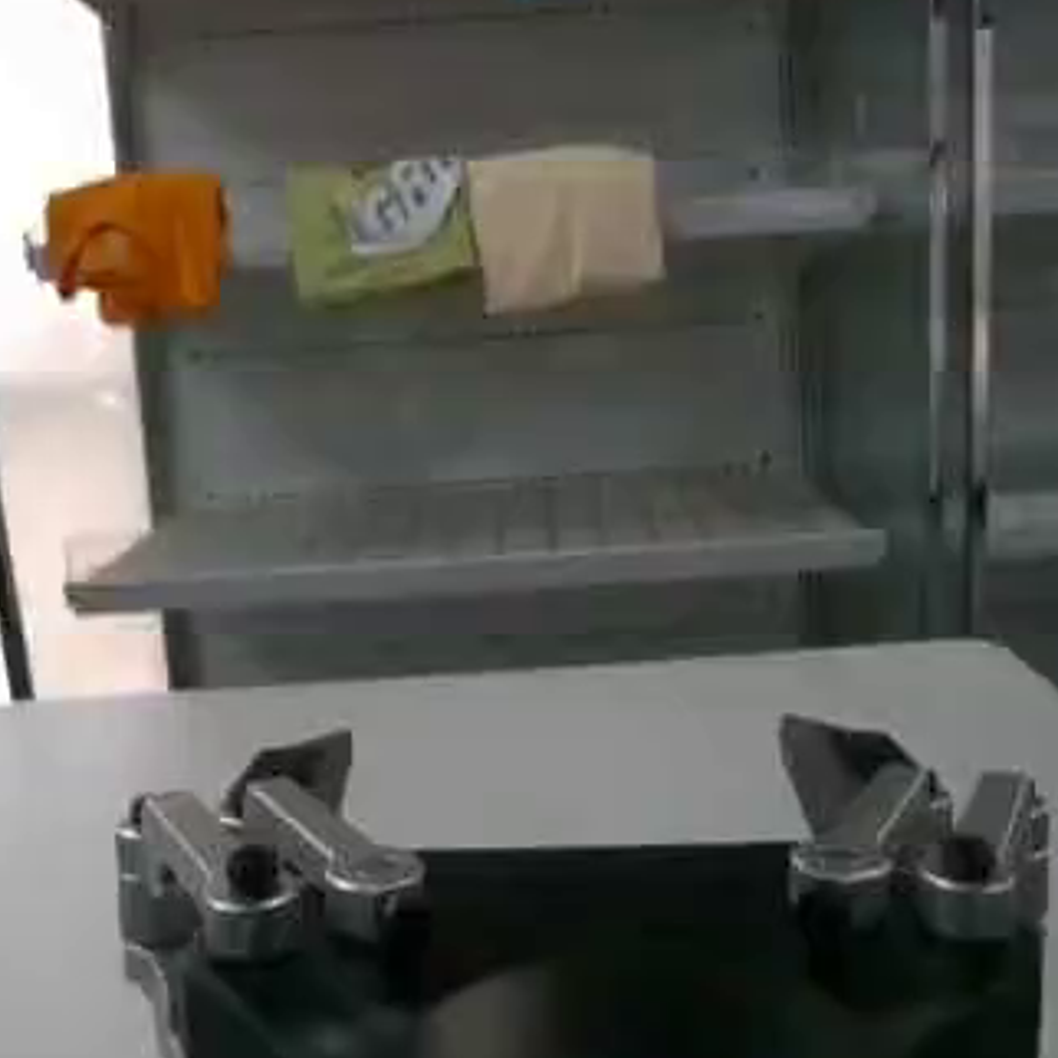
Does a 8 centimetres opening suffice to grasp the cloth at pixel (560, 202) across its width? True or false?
False.
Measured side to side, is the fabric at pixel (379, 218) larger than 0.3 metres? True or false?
False.
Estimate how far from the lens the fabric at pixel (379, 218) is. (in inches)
Maybe 43.2 inches.
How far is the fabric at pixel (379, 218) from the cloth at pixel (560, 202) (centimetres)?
I get 18.6 centimetres.
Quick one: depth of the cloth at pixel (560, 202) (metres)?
Maybe 1.099 metres.
